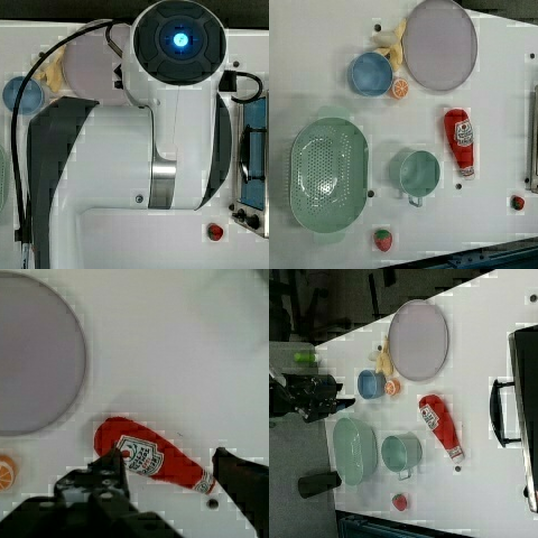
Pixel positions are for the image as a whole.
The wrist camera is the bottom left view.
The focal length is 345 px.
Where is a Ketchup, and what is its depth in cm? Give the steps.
Location: (151, 456)
Endpoints: (97, 428), (213, 486)
Span in pixels = √((213 - 97)² + (486 - 428)²) = 130 px
Physical span ≈ 19.7 cm
Depth = focal length × physical span / span in pixels = 345 × 19.7 / 130 = 52.3 cm
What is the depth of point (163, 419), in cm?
52.7
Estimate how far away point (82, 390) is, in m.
0.529
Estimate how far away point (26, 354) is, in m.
0.518
